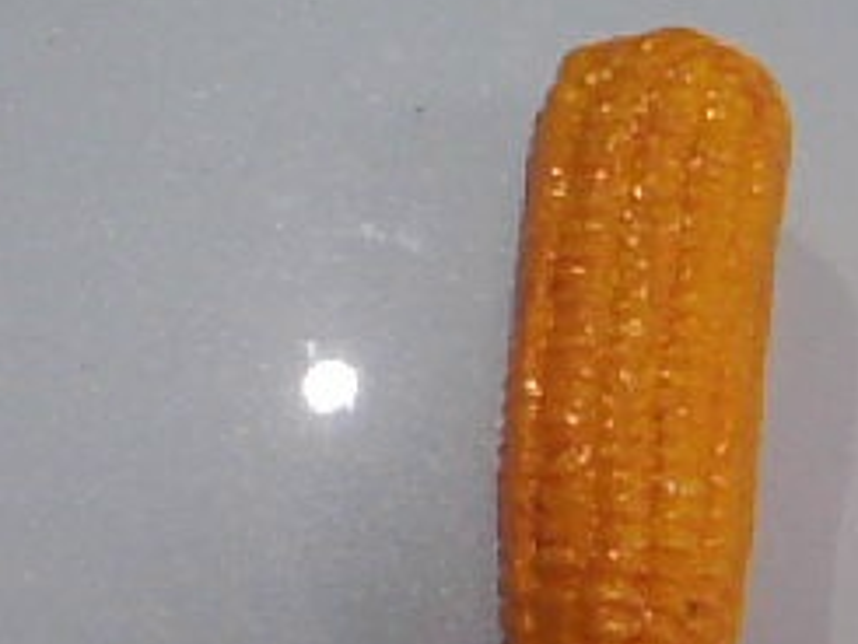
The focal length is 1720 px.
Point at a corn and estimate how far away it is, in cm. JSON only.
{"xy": [663, 131], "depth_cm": 28.9}
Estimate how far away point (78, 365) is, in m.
0.33
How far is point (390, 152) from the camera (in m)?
0.35
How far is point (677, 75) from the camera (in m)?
0.29
